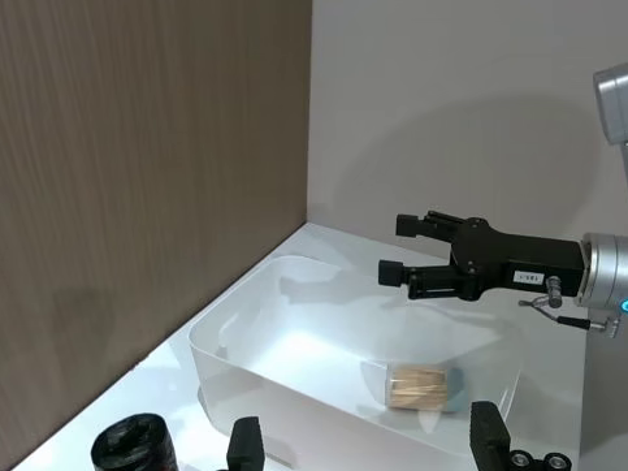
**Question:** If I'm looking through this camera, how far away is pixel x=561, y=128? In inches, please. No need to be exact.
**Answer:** 27 inches

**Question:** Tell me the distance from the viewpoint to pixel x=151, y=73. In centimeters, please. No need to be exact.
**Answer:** 53 centimeters

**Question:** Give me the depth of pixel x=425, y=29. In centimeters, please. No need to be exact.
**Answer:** 72 centimeters

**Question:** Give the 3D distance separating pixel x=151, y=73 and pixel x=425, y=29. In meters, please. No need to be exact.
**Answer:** 0.39 meters

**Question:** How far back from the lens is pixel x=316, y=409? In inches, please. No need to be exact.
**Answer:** 17 inches

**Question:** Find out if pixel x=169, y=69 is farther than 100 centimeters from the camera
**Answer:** no

